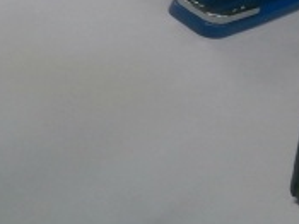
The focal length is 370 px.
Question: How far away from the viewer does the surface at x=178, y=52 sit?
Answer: 27 cm

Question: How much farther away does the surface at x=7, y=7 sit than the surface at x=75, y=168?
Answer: 11 cm

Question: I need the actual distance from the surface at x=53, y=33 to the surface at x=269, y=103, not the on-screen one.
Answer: 16 cm

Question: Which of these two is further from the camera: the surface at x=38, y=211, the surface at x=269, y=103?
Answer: the surface at x=269, y=103

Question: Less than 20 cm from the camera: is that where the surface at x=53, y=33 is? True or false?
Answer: false

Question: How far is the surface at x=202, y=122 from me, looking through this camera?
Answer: 22 cm

